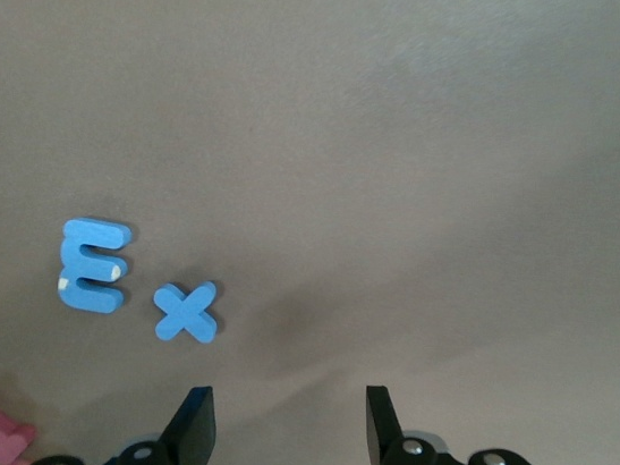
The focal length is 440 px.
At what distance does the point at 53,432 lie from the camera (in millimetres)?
192

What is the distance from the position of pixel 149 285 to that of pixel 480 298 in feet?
0.463

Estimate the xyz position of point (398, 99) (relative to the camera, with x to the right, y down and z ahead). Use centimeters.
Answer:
(3.5, -5.3, 17.5)

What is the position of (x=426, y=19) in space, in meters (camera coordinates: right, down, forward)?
(0.045, -0.083, 0.171)

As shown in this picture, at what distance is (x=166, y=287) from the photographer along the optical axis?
179mm

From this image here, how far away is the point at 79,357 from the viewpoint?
0.615 feet

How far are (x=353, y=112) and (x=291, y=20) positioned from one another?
42 mm

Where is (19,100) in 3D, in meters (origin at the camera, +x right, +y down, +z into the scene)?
(-0.113, -0.051, 0.172)

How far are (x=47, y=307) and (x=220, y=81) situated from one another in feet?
0.390

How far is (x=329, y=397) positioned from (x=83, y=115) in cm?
15.5

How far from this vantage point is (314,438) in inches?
7.66

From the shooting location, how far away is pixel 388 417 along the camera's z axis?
0.426ft

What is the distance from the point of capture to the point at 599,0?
0.171 m

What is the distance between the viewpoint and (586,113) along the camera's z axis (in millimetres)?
177

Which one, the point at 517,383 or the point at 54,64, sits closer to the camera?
the point at 54,64

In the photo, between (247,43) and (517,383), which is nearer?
(247,43)

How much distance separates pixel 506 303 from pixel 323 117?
0.365ft

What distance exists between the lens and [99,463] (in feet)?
0.639

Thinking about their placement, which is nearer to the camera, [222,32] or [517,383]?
[222,32]

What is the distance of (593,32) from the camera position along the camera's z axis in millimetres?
173

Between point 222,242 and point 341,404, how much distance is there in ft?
0.291
